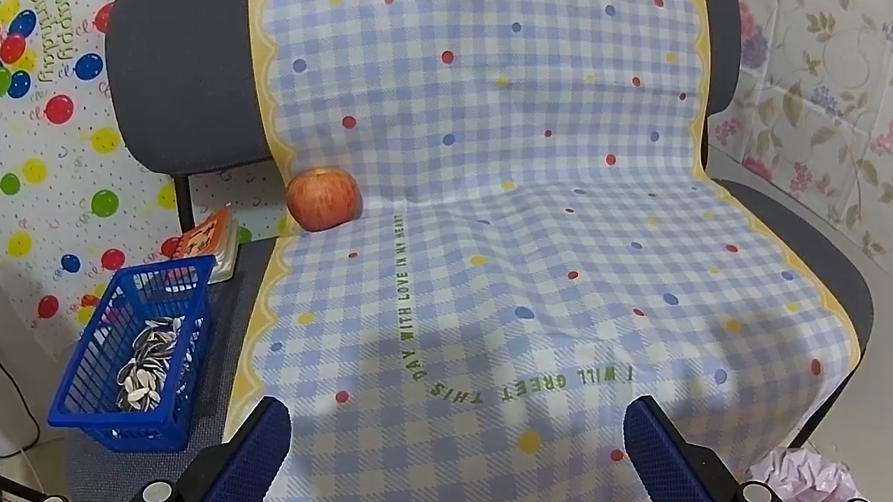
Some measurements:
The red apple at (324,197) width? Answer: Approx. 0.079 meters
Could you estimate how far the blue checked cloth at (542,263) is from the camera? Answer: Approx. 0.378 meters
which is nearer, the red apple at (324,197) or the blue plastic basket at (164,289) Answer: The blue plastic basket
